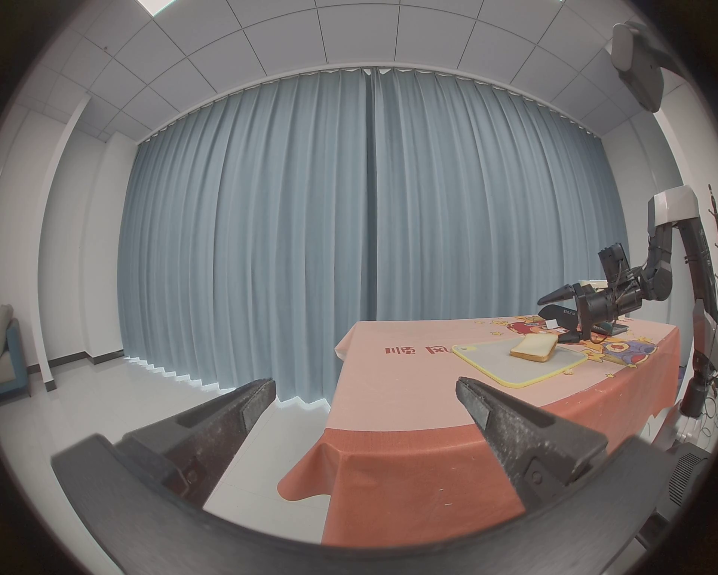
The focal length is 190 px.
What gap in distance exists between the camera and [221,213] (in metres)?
1.23

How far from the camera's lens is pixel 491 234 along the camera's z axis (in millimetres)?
1140

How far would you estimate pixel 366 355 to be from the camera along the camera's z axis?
0.38 meters

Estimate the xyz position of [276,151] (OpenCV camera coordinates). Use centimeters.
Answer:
(-61.1, -101.3, 119.4)

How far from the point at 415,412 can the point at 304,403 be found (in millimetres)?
1411

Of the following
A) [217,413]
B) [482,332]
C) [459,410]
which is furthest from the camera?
[482,332]

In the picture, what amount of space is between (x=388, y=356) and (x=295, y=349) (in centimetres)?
105.9

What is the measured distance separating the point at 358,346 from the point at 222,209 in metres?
1.49

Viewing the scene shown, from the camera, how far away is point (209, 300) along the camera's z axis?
4.131 ft

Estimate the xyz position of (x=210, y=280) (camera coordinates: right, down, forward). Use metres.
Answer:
(-1.118, -0.054, 1.252)

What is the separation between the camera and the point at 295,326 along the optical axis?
1254 millimetres

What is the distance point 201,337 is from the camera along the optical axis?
1284 mm

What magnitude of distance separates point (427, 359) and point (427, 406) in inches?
6.00

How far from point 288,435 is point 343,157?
1.82m

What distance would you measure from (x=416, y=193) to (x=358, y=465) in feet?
4.38

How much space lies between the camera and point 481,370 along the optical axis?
27.5 cm

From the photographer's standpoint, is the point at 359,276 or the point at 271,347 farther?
the point at 271,347

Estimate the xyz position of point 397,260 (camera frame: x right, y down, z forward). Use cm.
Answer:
(23.9, -16.6, 118.0)

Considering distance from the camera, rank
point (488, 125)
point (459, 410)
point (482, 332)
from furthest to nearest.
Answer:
point (488, 125)
point (482, 332)
point (459, 410)

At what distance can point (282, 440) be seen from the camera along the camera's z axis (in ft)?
3.01

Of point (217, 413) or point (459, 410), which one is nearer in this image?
point (217, 413)

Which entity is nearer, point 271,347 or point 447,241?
point 447,241

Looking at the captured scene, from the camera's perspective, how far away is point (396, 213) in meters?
1.17
